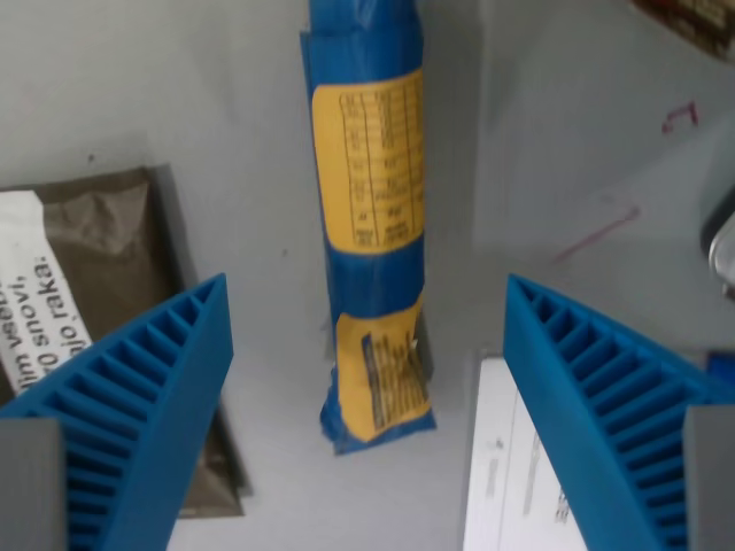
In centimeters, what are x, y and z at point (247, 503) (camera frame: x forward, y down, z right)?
(29.1, 9.2, -5.1)

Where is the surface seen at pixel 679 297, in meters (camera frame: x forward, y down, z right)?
(0.249, 0.005, 0.109)

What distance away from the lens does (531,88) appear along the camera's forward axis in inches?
8.69

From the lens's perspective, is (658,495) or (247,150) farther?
(247,150)

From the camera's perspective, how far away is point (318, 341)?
259 mm

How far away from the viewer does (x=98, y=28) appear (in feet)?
0.708

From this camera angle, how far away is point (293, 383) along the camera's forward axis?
0.267m

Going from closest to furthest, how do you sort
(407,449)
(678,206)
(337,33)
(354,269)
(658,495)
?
(658,495) → (337,33) → (354,269) → (678,206) → (407,449)

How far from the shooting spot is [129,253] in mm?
236

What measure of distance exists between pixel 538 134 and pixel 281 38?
87 millimetres

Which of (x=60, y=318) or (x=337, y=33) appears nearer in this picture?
(x=337, y=33)

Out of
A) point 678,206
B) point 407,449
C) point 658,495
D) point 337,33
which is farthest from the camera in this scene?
point 407,449

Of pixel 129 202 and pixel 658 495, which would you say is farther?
pixel 129 202

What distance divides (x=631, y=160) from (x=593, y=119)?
0.063 feet

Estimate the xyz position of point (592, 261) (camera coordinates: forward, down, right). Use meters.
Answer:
(0.244, -0.008, 0.077)

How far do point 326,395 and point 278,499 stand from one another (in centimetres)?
5.5

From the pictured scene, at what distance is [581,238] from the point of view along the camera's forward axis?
24.1 cm

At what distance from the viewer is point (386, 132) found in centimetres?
19.4

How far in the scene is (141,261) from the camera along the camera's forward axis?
237 millimetres

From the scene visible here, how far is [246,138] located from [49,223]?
73 millimetres

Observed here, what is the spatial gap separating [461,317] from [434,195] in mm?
48

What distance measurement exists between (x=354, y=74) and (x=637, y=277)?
0.414 feet

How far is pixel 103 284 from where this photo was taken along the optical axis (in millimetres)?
242
